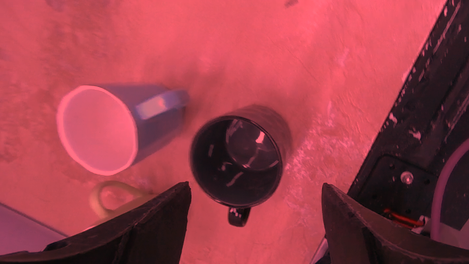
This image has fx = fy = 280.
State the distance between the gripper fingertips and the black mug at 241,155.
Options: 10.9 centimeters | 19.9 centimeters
19.9 centimeters
